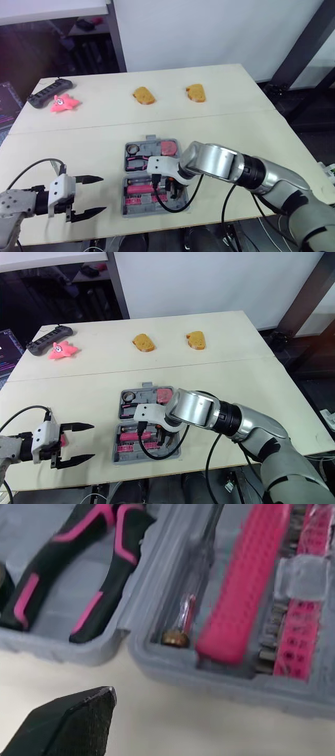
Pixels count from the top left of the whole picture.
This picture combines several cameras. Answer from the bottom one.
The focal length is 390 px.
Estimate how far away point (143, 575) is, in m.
0.206
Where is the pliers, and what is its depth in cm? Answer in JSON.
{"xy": [128, 541], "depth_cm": 21.7}
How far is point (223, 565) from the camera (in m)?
0.219
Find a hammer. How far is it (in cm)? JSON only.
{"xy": [250, 572], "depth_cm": 19.3}
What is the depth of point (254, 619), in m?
0.198
